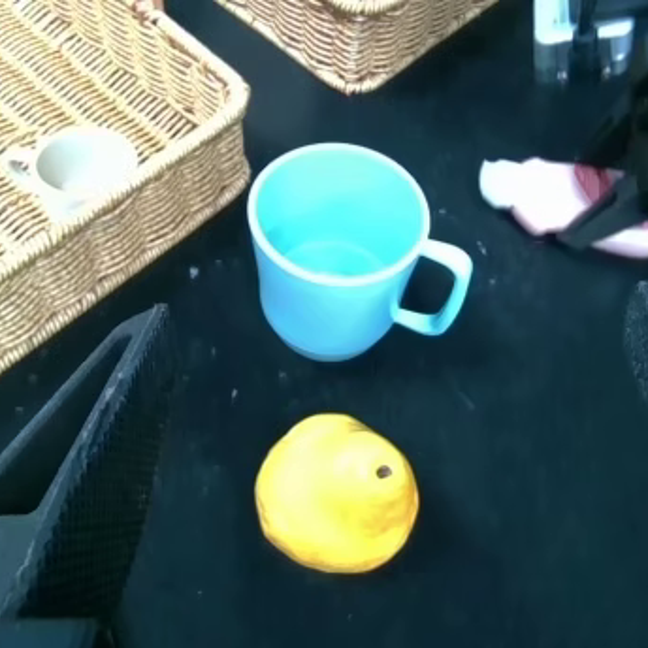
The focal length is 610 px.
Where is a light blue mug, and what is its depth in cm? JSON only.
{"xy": [336, 208], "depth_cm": 31.8}
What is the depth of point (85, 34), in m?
0.419
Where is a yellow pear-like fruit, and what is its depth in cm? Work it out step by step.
Pixel: (336, 490)
Opposite edges: (270, 453), (404, 542)
Span in the image = √((404 − 270)² + (542 − 453)²) = 161 px
Actual span ≈ 6.9 cm
Depth = focal length × actual span / span in the image = 610 × 6.9 / 161 = 26.1 cm
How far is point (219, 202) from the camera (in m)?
0.375
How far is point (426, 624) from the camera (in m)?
0.280
